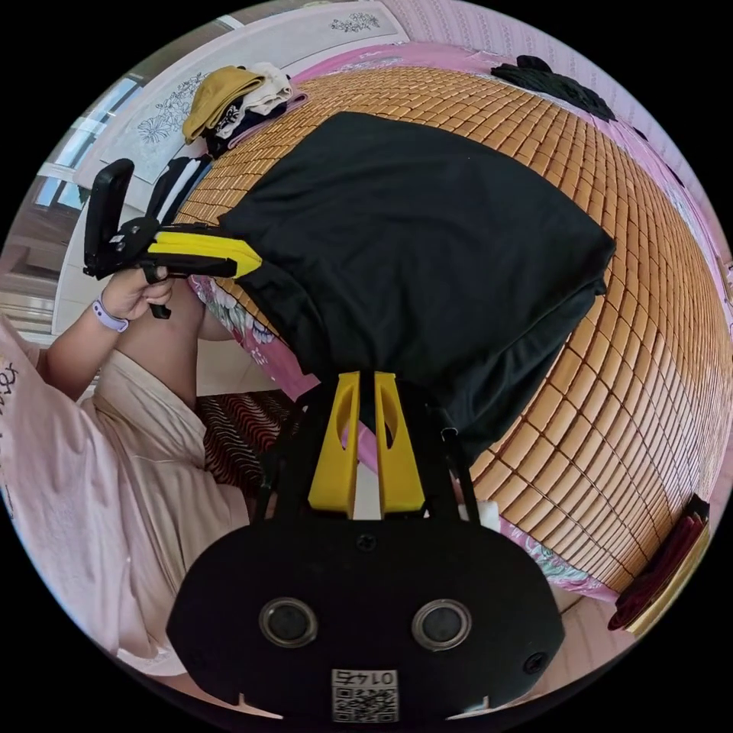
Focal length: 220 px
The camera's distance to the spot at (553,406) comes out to 5.1 inches.
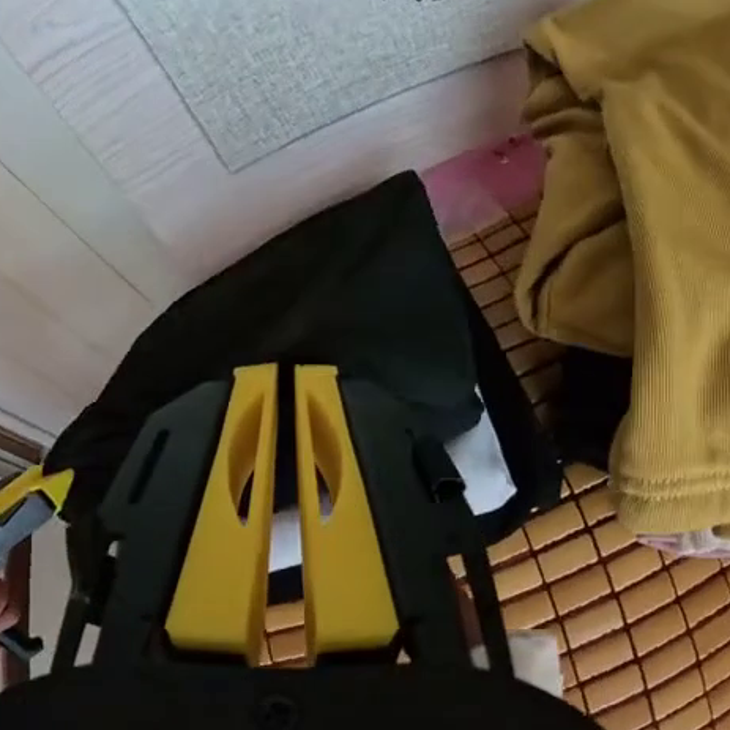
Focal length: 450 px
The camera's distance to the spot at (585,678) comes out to 6.9 inches.
